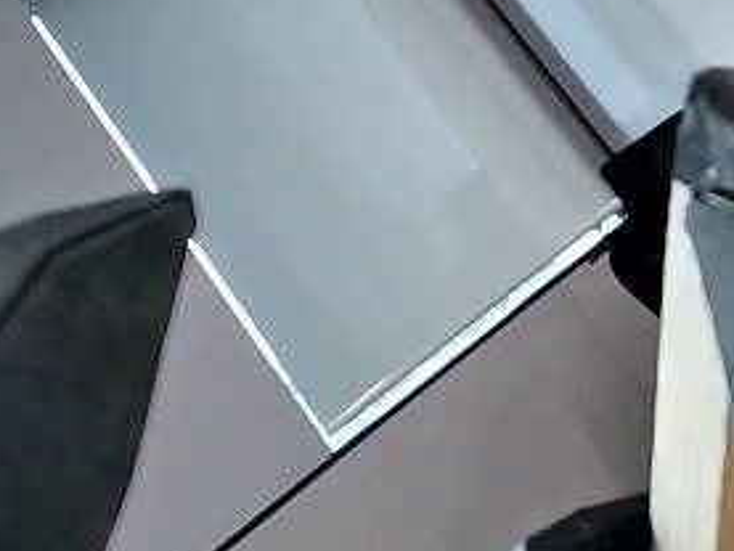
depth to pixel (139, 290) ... 8.3 cm.
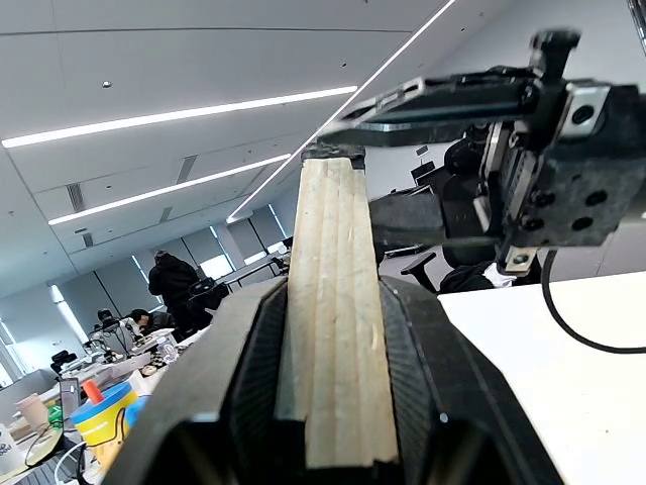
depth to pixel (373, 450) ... 6.5 cm.
